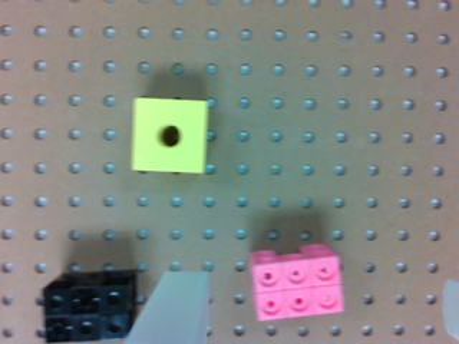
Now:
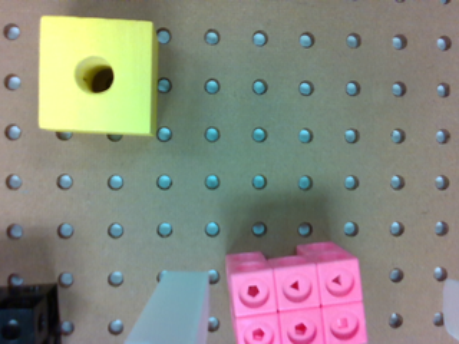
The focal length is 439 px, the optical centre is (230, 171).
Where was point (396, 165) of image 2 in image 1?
[371, 191]
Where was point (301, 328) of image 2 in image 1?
[299, 301]
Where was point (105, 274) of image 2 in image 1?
[168, 263]
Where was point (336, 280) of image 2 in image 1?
[323, 270]
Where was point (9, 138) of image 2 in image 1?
[106, 172]
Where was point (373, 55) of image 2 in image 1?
[356, 113]
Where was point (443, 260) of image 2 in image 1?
[405, 257]
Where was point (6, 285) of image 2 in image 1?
[101, 270]
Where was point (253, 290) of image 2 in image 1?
[267, 275]
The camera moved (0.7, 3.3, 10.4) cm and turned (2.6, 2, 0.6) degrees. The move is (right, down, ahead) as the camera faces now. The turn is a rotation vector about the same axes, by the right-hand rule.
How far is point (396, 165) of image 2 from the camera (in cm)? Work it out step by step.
In image 1: (371, 191)
Lens distortion: small
Corrected for the turn = (371, 191) rotated by (-2.6, -2, -0.6) degrees = (355, 209)
Parallax in y = 209 - 165 = 44 px
Pixels from centre = 209 - 171 = 38 px
Depth = (focal length × move down - pixels from centre × move ahead) / parallax = (439 × 3.3 - 38 × 10.4) / 44 = (1448.7 - 395.2) / 44 = 1053.5 / 44 = 23.9 cm
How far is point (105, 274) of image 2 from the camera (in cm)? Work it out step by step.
In image 1: (168, 263)
Lens distortion: small
Corrected for the turn = (168, 263) rotated by (-2.6, -2, -0.6) degrees = (153, 285)
Parallax in x = 153 - 105 = 48 px
Pixels from centre = 153 - 230 = -77 px
Depth = (focal length × move right - pixels from centre × move ahead) / parallax = (439 × 0.7 - (-77) × 10.4) / 48 = (307.3 - (-800.8)) / 48 = 1108.1 / 48 = 23.1 cm
